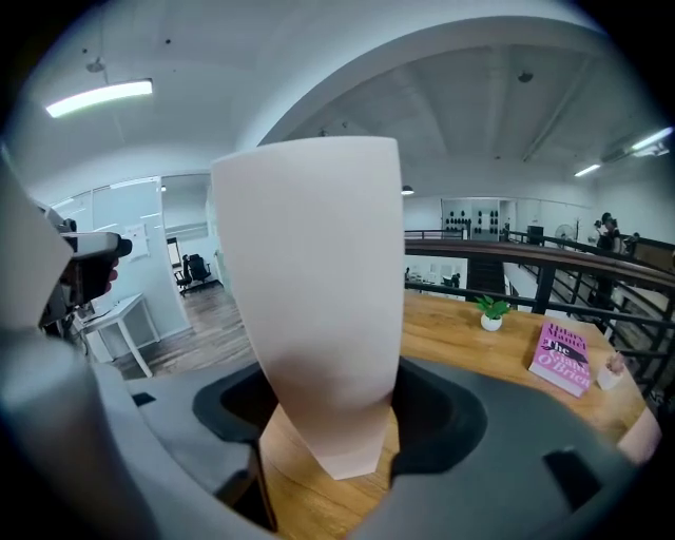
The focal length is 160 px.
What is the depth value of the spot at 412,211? 19.2 ft
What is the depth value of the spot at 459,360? 1.0 ft
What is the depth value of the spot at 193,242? 12.8 ft
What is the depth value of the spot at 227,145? 6.2 ft
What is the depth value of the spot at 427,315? 1.6 ft
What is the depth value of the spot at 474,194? 13.2 ft
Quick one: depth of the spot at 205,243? 13.6 ft
